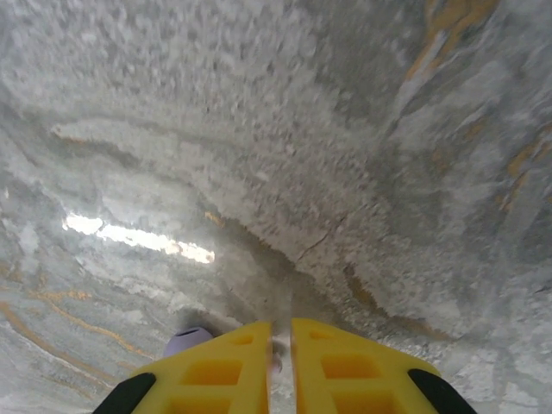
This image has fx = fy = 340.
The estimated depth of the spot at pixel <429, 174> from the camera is 7.9 centimeters.
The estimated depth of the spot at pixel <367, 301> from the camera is 9.2 centimeters.
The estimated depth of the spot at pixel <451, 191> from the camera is 8.0 centimeters.
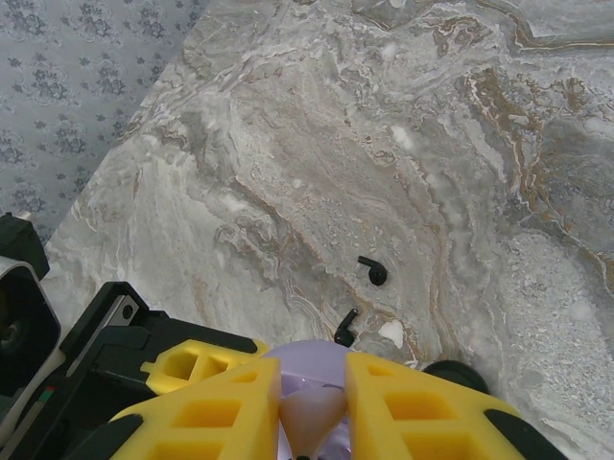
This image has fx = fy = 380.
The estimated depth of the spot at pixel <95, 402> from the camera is 12.7 centimeters.
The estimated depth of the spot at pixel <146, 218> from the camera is 48.8 centimeters.
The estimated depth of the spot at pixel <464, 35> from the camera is 36.0 centimeters.
